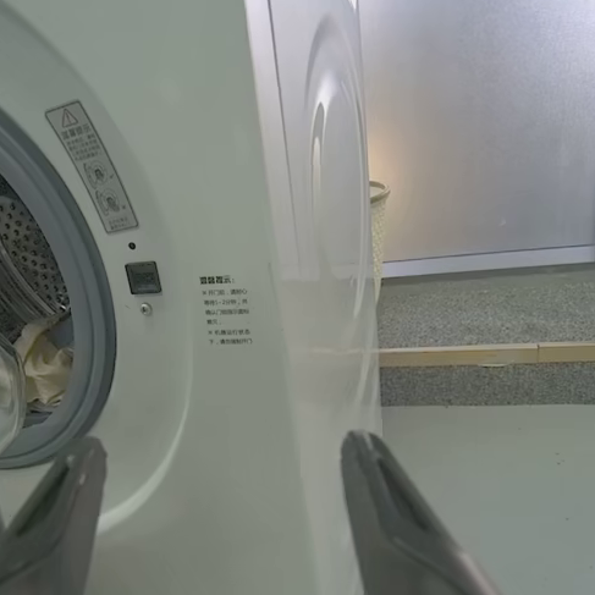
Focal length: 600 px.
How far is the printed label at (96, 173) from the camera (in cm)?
38.0
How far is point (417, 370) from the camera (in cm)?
113.0
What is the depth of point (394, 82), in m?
1.219
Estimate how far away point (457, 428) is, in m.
1.077
